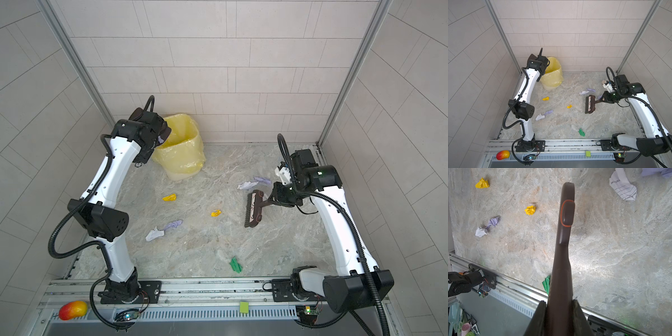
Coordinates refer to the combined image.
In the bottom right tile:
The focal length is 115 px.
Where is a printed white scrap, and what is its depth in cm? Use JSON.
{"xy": [623, 184], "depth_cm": 24.8}
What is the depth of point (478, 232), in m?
0.483
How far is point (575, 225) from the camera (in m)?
0.319
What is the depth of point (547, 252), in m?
0.376
